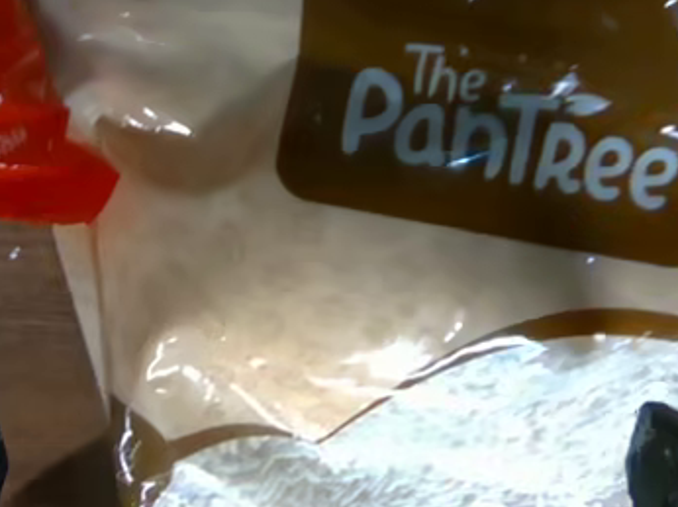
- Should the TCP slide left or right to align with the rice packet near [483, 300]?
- To line up with the rice packet near [483, 300], the gripper must shift right.
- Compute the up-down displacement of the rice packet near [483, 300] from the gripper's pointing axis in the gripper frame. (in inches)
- The up/down move of the end effector in its own frame that lines it up with the rice packet near [483, 300] is 0.6 in up.
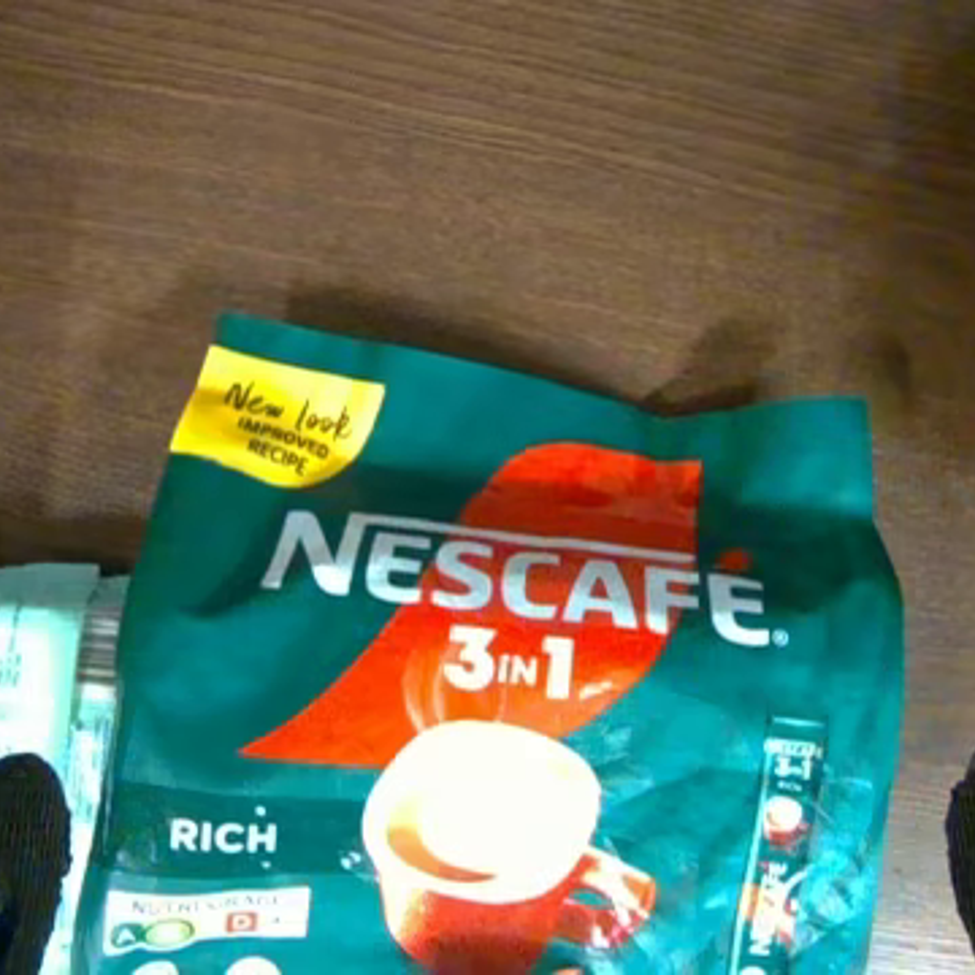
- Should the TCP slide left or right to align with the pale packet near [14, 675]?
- To line up with the pale packet near [14, 675], the gripper must shift left.
